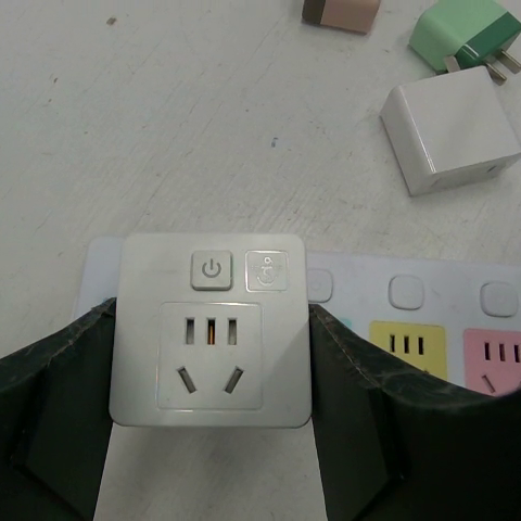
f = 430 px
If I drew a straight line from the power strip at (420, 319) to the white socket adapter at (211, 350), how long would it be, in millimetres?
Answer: Straight line: 128mm.
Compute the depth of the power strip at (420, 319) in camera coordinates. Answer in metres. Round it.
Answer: Around 0.21m.
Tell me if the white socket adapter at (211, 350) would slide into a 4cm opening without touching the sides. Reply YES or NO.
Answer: NO.
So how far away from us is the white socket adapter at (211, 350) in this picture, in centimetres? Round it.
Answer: That's 13cm.
